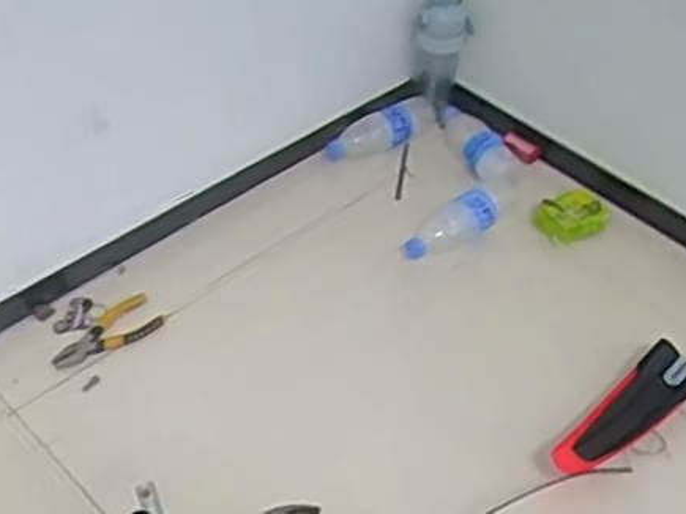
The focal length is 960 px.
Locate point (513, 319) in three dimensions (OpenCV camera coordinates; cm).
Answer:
(25.5, 9.3, 144.2)

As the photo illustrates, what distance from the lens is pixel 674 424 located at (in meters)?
1.22

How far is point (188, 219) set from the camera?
4.760ft

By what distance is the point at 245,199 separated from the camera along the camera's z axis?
1510 mm

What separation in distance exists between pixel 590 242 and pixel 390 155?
1.128 feet

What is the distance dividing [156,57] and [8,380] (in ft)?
1.58

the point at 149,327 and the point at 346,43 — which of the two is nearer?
the point at 149,327

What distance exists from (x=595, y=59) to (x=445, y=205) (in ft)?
1.48

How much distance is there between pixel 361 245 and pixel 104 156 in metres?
0.43

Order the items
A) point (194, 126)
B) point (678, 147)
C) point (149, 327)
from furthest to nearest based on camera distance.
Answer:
point (678, 147) → point (194, 126) → point (149, 327)

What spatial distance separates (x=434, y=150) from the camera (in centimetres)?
153.9

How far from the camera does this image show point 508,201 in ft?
4.73

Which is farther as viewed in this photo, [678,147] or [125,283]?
[678,147]

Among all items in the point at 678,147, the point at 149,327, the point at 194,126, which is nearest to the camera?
the point at 149,327

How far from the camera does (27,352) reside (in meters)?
1.25

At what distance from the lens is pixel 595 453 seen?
47.88 inches

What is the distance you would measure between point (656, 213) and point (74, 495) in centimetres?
85.6

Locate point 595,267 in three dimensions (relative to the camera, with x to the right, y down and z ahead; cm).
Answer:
(36.6, 1.5, 139.7)

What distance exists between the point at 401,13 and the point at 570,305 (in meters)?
0.52

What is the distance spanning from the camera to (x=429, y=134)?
61.37 inches

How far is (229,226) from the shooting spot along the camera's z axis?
149.2 cm

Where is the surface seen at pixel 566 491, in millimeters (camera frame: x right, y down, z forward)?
(281, 294, 1207)

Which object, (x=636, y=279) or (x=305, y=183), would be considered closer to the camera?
(x=636, y=279)
